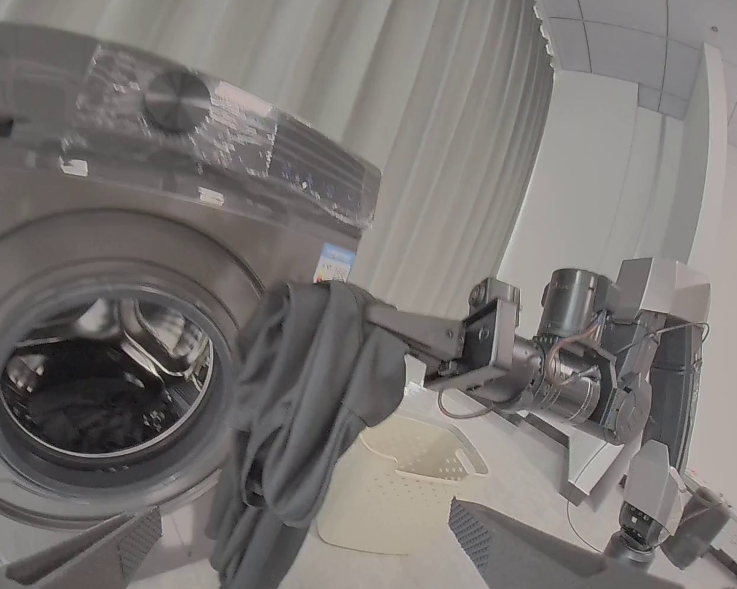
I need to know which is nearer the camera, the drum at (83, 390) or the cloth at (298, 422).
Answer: the cloth
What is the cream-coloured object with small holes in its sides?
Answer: It is a laundry basket.
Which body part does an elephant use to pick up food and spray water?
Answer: Its trunk
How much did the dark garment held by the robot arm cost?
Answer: The photo can't tell us what the garment cost.
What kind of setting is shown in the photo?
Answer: An indoor room with a curtain
